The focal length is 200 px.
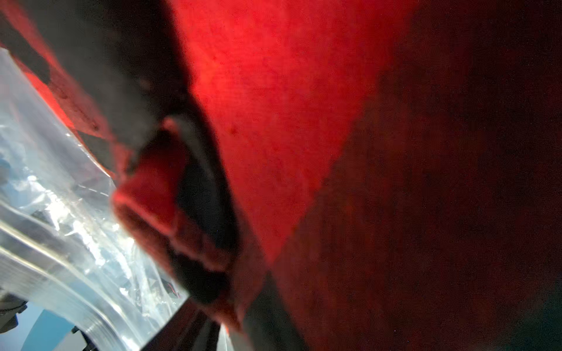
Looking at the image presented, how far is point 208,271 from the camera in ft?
0.22

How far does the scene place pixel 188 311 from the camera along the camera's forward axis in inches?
2.75

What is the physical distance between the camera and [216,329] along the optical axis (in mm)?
87

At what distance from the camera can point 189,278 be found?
0.219 ft

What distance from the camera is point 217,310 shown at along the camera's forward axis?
7.1 cm

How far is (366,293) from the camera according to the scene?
5.2 cm

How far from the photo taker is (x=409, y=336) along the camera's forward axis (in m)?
0.05

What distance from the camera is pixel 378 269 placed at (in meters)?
0.05

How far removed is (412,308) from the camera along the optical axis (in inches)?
1.95
